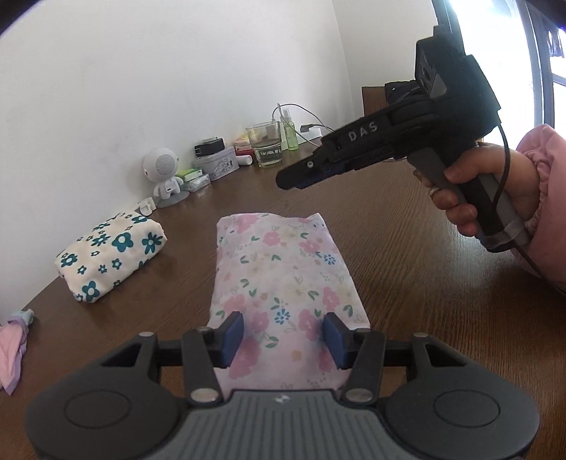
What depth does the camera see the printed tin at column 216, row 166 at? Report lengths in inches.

24.5in.

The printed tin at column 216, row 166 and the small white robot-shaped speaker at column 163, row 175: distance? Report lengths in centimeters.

14.7cm.

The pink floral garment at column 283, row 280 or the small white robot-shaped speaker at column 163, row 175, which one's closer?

The pink floral garment.

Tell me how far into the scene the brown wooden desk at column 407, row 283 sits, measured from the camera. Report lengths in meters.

0.222m.

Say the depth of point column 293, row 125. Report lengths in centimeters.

69.9cm.

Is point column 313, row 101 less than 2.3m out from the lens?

Yes.

